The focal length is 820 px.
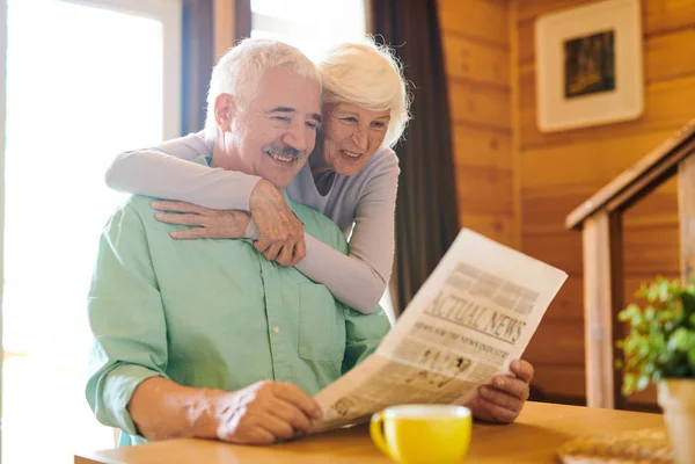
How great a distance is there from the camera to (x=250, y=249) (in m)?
1.40

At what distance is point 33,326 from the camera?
276cm

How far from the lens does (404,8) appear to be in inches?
145

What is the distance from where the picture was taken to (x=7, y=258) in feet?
8.86

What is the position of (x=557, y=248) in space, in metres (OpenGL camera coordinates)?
(1.08, -0.09, -4.19)

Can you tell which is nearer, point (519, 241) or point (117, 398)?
point (117, 398)

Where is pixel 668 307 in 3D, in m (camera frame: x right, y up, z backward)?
(0.30, -0.07, -0.77)

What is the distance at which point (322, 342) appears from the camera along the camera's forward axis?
1.42 m

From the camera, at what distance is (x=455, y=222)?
3805 millimetres

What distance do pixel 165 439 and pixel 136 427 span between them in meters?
0.05

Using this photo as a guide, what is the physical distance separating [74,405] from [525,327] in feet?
7.25

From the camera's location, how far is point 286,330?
1.38 metres

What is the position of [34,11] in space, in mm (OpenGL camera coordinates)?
(-1060, 747, -2766)

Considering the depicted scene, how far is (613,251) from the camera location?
2535mm

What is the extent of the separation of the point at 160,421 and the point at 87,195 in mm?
1929

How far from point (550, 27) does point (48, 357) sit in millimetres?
2911

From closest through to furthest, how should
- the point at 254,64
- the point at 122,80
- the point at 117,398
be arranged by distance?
the point at 117,398, the point at 254,64, the point at 122,80

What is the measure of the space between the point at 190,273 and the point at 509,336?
1.73ft

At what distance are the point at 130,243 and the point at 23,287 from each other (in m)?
1.63

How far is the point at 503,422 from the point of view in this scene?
3.98 feet

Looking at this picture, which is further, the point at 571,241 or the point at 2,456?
the point at 571,241

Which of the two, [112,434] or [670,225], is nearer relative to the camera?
[112,434]

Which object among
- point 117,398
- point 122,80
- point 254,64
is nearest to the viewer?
point 117,398
